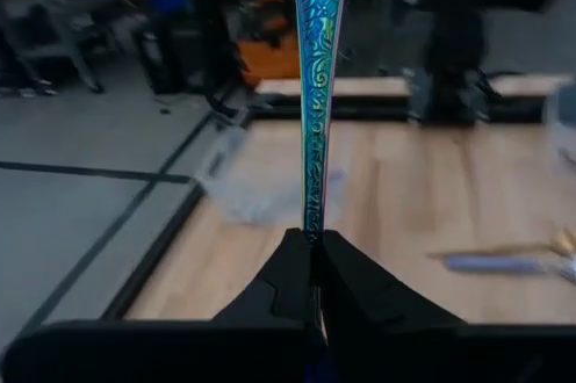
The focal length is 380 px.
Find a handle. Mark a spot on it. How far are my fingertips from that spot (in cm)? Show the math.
Where the fingertips would meet: pixel (319, 252), depth ≈ 11.0 cm
Handle: pixel (461, 264), depth ≈ 42.4 cm
Ahead = object depth - fingertip depth = 42.4 - 11.0 = 31.4 cm
Right of the fingertips ≈ 19.1 cm
Down from the fingertips ≈ 6.9 cm
Straight-line distance = sqrt(ahead^2 + right^2 + down^2) = sqrt(31.4^2 + 19.1^2 + 6.9^2) = 37.4 cm
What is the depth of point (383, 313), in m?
0.061
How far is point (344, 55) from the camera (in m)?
2.971
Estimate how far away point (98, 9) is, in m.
3.521
